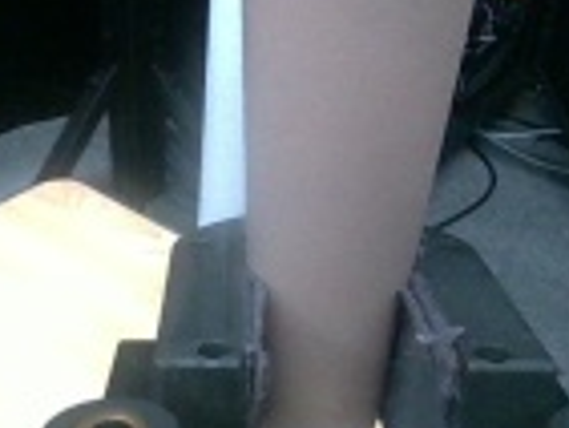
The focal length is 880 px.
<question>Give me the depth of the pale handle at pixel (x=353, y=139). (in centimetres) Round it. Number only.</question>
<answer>7</answer>
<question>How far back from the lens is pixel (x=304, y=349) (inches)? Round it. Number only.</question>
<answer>3</answer>
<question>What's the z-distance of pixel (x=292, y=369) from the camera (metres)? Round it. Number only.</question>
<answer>0.09</answer>
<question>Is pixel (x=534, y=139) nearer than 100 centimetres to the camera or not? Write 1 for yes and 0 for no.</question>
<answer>0</answer>
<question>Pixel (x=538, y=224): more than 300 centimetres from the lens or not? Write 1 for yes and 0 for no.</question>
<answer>0</answer>
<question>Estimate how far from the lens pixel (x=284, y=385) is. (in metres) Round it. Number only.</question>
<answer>0.09</answer>
